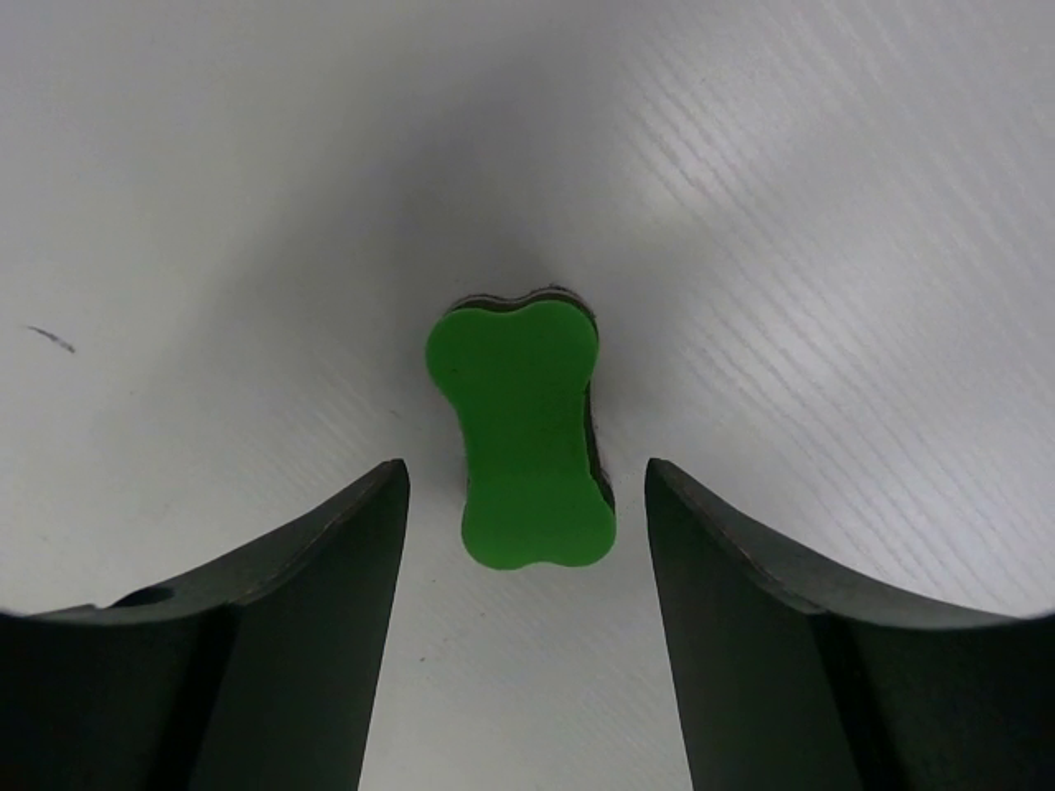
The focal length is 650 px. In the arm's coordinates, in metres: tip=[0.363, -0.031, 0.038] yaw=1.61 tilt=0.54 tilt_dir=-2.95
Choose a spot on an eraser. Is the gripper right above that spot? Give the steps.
Eraser: at (523, 430)
Going straight down, the gripper lands at: (528, 459)
Error right in the picture ~ -0.001 m
Error up in the picture ~ 0.008 m
Picture right, in the arm's axes = (cos(yaw), sin(yaw)) = (cos(1.61), sin(1.61)) = (-0.039, 0.999)
Picture up, in the arm's axes = (-sin(yaw), cos(yaw)) = (-0.999, -0.039)
Move = error right * picture right + error up * picture up = -0.001 * (-0.039, 0.999) + 0.008 * (-0.999, -0.039) = (-0.008, -0.001) m
Target = tip + move = (0.363, -0.031) + (-0.008, -0.001) = (0.355, -0.032) m
Length of the move = sqrt((-0.008)**2 + (-0.001)**2) = 0.008 m
Lined up (within 0.02 m)? 0.008 < 0.02, so yes
